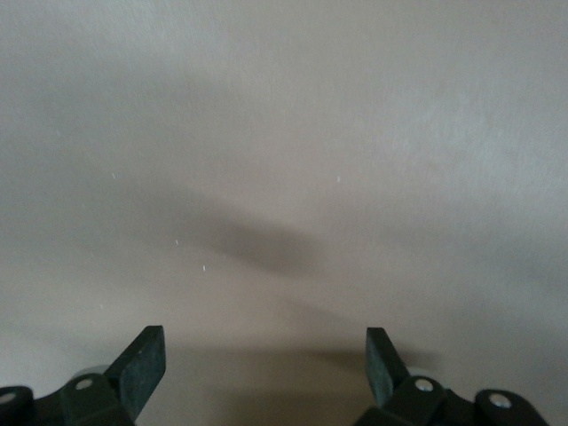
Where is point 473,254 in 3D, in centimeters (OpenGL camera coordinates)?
(12.5, -2.5, -22.9)

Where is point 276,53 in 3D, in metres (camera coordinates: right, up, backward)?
(-0.006, 0.095, -0.199)

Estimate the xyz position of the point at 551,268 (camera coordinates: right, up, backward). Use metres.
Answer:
(0.179, -0.035, -0.230)

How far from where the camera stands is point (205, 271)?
0.784ft

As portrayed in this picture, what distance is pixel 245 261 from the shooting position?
9.29 inches

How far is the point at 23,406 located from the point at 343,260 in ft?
0.586

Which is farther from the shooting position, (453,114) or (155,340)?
(453,114)

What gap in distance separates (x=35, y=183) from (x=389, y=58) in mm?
238

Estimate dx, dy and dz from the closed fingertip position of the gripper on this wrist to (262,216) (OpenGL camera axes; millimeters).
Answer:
(-6, 63, -62)

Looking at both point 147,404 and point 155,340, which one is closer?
point 155,340

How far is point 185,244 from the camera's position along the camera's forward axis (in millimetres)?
234

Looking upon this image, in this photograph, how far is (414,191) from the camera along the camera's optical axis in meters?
0.218

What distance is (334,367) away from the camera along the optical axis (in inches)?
10.17

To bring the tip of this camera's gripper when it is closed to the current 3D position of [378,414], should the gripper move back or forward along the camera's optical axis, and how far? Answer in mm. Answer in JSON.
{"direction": "back", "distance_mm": 79}

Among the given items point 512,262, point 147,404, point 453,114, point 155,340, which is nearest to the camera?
point 155,340

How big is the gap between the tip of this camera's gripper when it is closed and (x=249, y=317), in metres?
0.086

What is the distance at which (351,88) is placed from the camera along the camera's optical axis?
203 millimetres

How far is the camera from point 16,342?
0.858 ft

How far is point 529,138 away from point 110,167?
0.859ft

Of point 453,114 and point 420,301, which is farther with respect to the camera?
point 420,301

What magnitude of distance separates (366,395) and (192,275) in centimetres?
16.3

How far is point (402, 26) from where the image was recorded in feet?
0.631

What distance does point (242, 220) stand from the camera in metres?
0.228

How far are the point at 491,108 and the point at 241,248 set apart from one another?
0.177 m

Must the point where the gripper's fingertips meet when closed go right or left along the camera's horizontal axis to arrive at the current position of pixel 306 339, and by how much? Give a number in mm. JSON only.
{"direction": "right", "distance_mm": 25}

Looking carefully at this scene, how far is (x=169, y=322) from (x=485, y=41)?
0.273 meters

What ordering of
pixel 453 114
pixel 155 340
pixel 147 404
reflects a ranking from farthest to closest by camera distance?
pixel 147 404
pixel 453 114
pixel 155 340
